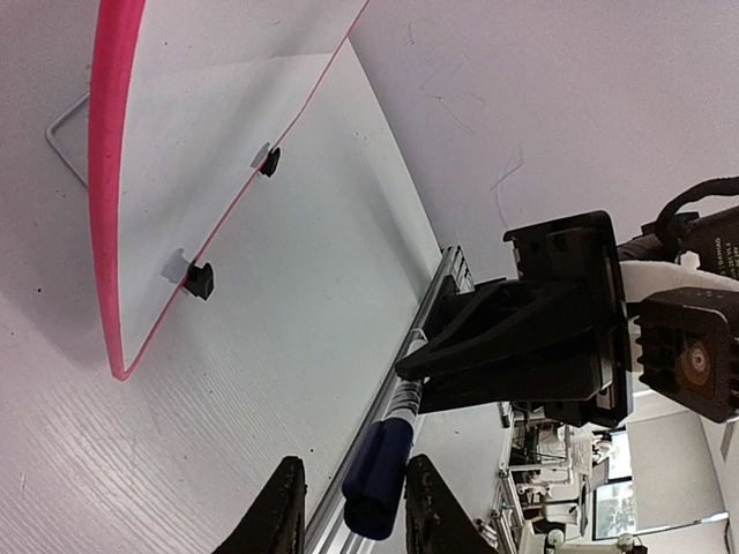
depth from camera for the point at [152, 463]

218 mm

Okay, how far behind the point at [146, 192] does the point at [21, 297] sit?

71 mm

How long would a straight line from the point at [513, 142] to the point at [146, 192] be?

714 mm

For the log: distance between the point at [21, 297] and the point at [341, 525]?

349 mm

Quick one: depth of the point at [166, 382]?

247 mm

